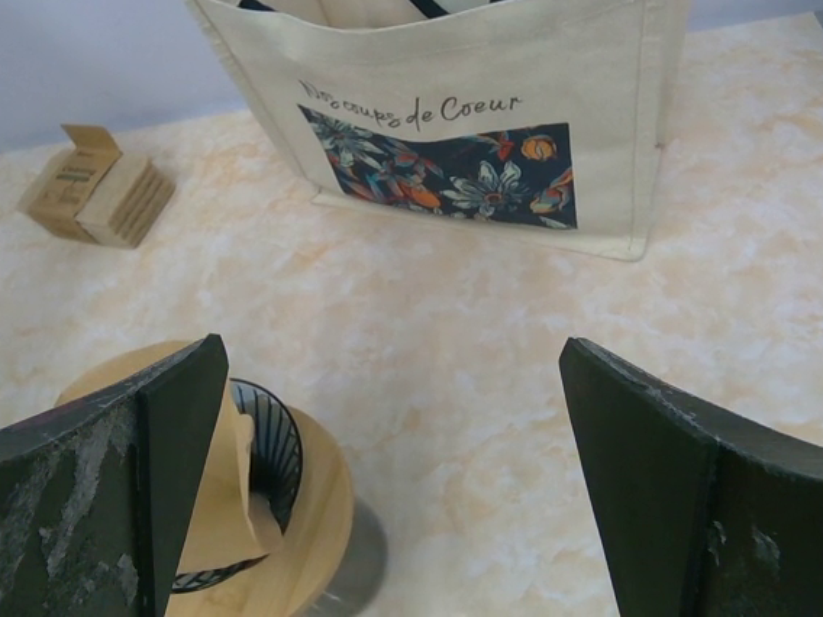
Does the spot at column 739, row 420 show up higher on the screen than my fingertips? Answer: no
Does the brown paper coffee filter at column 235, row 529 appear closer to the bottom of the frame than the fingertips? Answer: yes
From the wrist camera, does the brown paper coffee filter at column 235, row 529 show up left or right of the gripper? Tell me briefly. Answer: left
